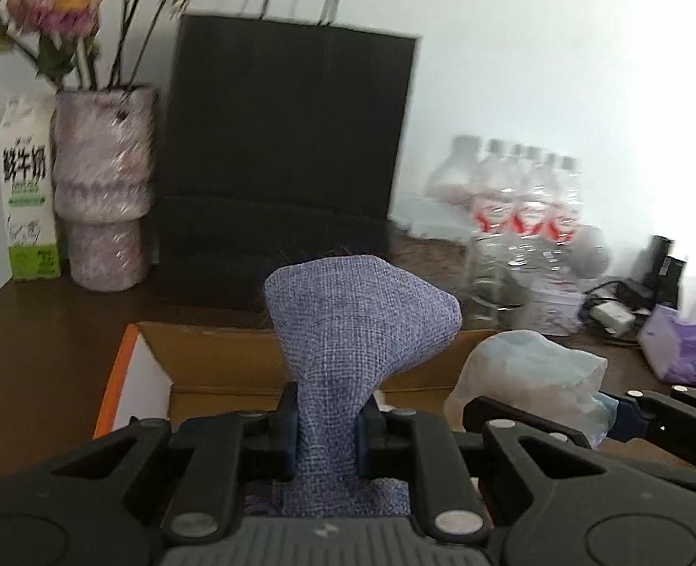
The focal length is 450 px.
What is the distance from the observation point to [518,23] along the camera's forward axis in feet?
1.68

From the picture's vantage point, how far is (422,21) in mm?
503

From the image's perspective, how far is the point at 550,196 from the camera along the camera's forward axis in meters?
0.60

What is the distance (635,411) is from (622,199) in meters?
0.63

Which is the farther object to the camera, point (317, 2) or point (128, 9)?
point (317, 2)

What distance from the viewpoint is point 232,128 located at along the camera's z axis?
0.44 m

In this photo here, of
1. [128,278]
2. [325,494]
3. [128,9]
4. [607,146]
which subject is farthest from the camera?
[607,146]

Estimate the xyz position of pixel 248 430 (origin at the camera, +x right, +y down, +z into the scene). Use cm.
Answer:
(-2.3, 3.4, 9.8)

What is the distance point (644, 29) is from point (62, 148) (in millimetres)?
841

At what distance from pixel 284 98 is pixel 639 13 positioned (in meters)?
0.59

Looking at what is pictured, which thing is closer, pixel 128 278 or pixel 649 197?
pixel 128 278

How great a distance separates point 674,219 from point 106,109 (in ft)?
3.00

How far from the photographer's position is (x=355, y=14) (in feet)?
1.61

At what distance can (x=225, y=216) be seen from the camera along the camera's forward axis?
47.9 cm

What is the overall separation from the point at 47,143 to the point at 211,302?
0.28 metres

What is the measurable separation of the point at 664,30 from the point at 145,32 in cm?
78.8

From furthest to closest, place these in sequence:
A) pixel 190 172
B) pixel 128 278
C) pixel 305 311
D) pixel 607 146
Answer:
pixel 607 146 → pixel 128 278 → pixel 190 172 → pixel 305 311

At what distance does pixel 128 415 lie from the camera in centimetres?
26.8

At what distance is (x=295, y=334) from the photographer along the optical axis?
0.494ft

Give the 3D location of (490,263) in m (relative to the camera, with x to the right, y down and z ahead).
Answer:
(0.186, -0.025, 0.569)

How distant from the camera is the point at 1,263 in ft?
1.85

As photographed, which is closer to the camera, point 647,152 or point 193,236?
point 193,236

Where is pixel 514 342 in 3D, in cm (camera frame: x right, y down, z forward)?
(6.9, 2.4, 17.7)
